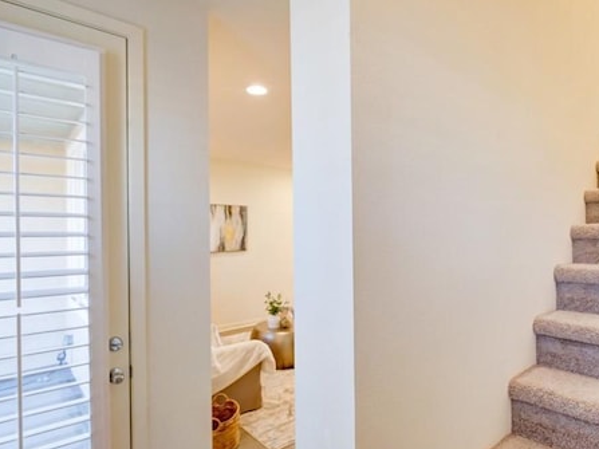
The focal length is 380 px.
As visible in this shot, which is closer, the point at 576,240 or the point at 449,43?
the point at 449,43

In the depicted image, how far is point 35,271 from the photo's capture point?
139 cm

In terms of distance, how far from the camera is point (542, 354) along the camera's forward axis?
1358 millimetres

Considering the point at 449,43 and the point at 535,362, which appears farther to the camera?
the point at 535,362

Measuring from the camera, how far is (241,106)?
3.37m

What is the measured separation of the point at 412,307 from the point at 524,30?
3.85ft

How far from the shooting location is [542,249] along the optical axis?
143cm

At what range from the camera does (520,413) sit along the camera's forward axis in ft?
3.98

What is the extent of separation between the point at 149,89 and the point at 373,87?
1.24 meters

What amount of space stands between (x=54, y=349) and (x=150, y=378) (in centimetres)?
42

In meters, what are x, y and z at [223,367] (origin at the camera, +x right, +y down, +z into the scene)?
(-0.63, 1.20, 3.22)

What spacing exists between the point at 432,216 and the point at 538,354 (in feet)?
2.83

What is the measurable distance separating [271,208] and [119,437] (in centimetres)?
495

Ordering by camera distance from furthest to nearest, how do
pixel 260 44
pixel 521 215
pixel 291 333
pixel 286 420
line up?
pixel 291 333
pixel 286 420
pixel 260 44
pixel 521 215

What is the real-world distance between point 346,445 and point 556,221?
133cm

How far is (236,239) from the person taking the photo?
591 centimetres

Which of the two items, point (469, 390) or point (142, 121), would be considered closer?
point (469, 390)

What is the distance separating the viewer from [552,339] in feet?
4.37

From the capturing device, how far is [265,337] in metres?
4.63

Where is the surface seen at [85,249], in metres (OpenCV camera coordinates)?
(-0.80, 0.10, 1.49)

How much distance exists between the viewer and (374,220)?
826 mm

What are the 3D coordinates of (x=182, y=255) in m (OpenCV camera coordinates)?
(-0.53, 0.14, 1.80)

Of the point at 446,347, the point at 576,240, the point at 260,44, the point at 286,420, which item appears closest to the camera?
the point at 446,347
